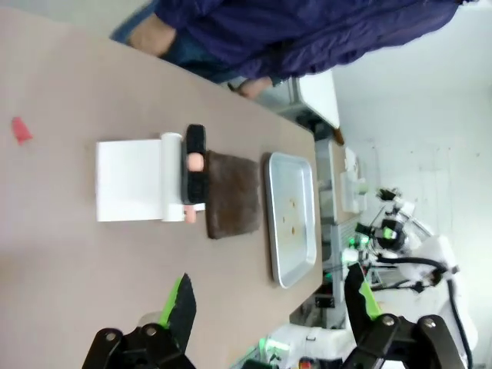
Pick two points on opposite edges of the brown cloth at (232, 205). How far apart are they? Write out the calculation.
Real size ≈ 16.0 cm
Edges: (232, 156), (232, 235)
Apparent size = 235 − 156 = 79 px
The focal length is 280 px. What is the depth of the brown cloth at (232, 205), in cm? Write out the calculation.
Depth = focal length × real size ÷ apparent size = 280 × 16.0 ÷ 79 = 56.7 cm
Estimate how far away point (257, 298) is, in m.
0.624
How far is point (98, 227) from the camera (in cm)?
32.2
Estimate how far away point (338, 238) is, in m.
1.944
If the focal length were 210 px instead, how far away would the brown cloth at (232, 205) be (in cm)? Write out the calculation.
Depth = focal length × real size ÷ apparent size = 210 × 16.0 ÷ 79 = 42.5 cm
